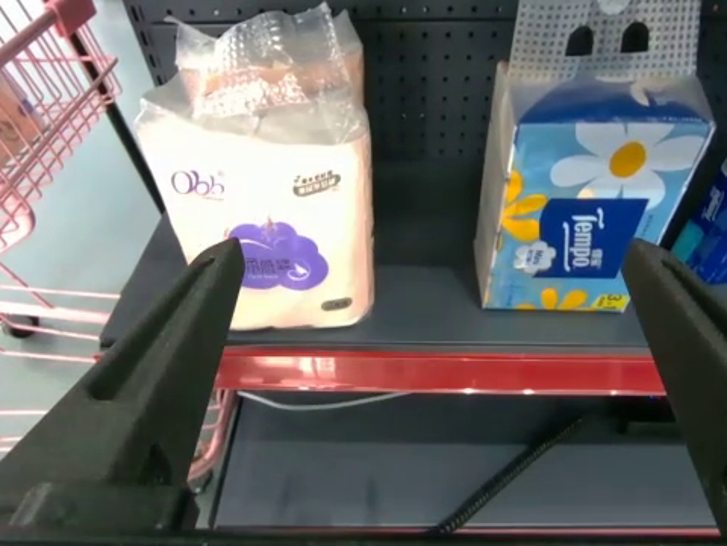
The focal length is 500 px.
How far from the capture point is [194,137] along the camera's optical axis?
335 mm

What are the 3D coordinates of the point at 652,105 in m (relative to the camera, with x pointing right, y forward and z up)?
(0.187, 0.309, 0.108)

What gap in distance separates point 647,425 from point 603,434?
0.069 metres

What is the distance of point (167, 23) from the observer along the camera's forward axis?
0.527 m

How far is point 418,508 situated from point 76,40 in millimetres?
699

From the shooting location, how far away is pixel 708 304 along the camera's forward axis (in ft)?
0.327

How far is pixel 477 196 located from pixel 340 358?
25.0 centimetres

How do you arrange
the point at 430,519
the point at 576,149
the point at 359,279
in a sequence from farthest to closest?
the point at 430,519
the point at 359,279
the point at 576,149

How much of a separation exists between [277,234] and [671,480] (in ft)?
2.290

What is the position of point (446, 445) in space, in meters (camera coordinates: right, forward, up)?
(0.129, 0.760, -0.265)

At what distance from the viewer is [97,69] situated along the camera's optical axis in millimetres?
520

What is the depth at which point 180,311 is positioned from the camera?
103mm

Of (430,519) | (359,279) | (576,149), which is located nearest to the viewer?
(576,149)

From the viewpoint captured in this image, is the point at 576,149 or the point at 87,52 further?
the point at 87,52

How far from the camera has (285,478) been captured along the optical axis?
0.755 meters

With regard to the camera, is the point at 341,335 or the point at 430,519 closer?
the point at 341,335

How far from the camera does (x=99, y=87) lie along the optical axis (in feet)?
1.710

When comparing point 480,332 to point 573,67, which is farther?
point 480,332

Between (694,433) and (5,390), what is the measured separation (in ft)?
4.012

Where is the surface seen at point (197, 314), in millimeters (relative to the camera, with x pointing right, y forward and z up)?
(-33, 104, -9)

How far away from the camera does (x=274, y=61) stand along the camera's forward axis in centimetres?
34.1

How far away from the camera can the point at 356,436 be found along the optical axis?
78.1 cm

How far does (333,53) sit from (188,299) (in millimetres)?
283
